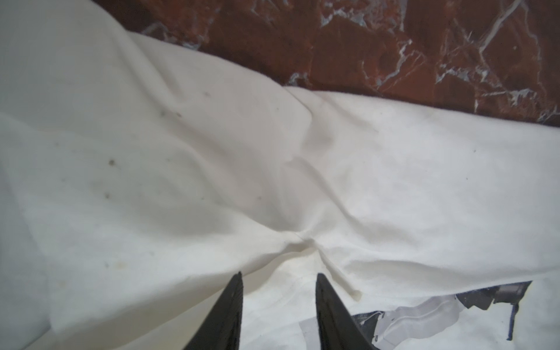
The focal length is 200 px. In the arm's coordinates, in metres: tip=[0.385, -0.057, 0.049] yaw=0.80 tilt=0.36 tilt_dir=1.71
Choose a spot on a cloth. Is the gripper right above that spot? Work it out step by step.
Cloth: pixel (179, 198)
Going straight down, the gripper lands at: (265, 248)
Offset right in the image ≈ -0.048 m
Offset up in the image ≈ 0.035 m
Image right, in the arm's axes = (cos(yaw), sin(yaw)) = (cos(0.80), sin(0.80)) = (0.697, 0.717)
Image up, in the arm's axes = (-sin(yaw), cos(yaw)) = (-0.717, 0.697)
Move = offset right × image right + offset up × image up = -0.048 × (0.697, 0.717) + 0.035 × (-0.717, 0.697) = (-0.059, -0.010) m
Goal = tip + move = (0.385, -0.057) + (-0.059, -0.010) = (0.326, -0.067) m
Distance to move = √((-0.059)² + (-0.010)²) = 0.060 m
Lined up (within 0.02 m)? 0.060 ≥ 0.02, so no
